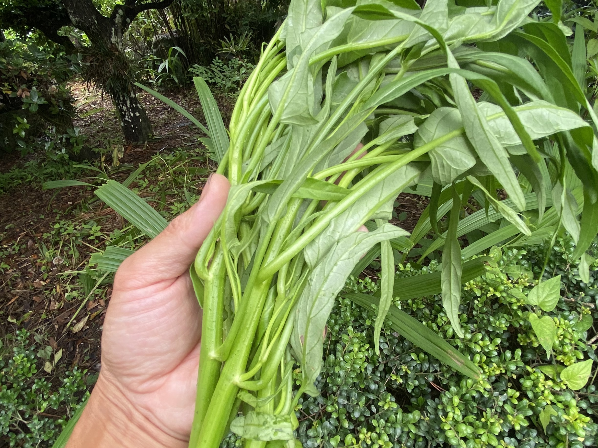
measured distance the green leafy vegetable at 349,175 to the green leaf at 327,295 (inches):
2.9
